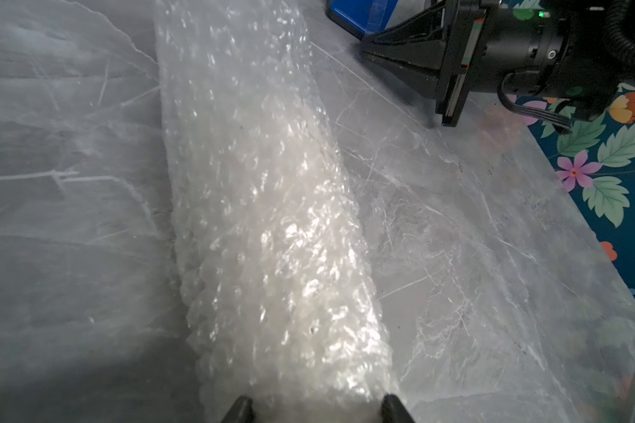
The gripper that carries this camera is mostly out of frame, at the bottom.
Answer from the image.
How far must you still advance to be level with the bubble wrap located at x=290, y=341? Reply in plain English.
=> Looks like 0.8 centimetres.
lateral delta fingertips to the bubble wrap
Reply in plain English.
=> 1.1 centimetres to the left, more or less.
Up or down relative to the camera picture to get the arm pointing at the bubble wrap? Reply in plain English.
=> Shift up.
